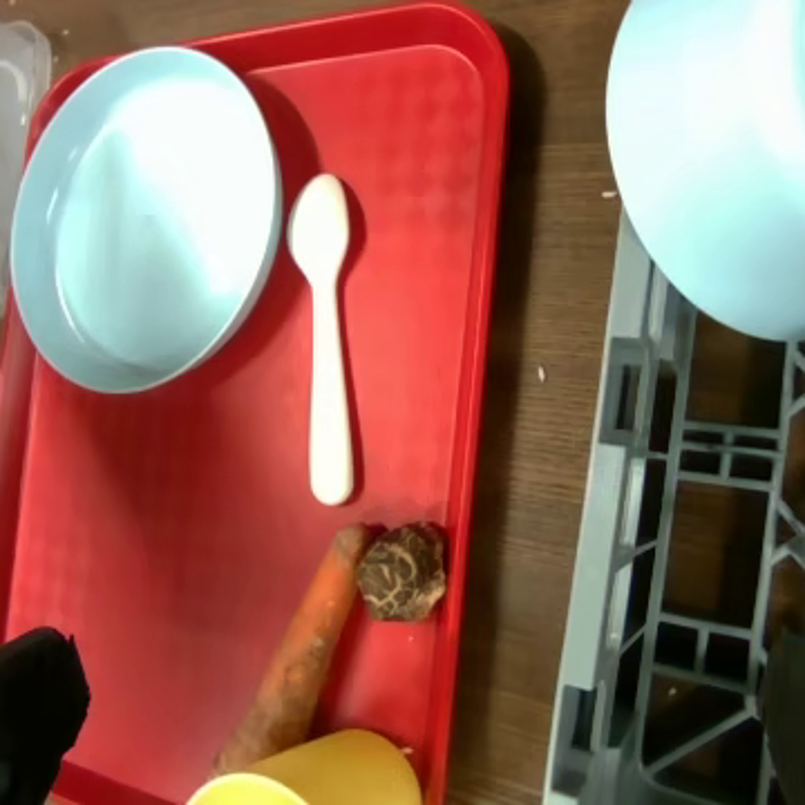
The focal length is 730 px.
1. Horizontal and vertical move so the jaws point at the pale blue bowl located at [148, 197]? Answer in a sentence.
Before approaching the pale blue bowl, the arm must first move 15.1 cm left and 0.8 cm up.
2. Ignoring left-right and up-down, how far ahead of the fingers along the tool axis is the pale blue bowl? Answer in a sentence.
The approach depth from the fingertips to the pale blue bowl is about 33.7 cm.
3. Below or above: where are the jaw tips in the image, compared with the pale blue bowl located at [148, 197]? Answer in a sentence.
In the image, the jaw tips are below the pale blue bowl located at [148, 197].
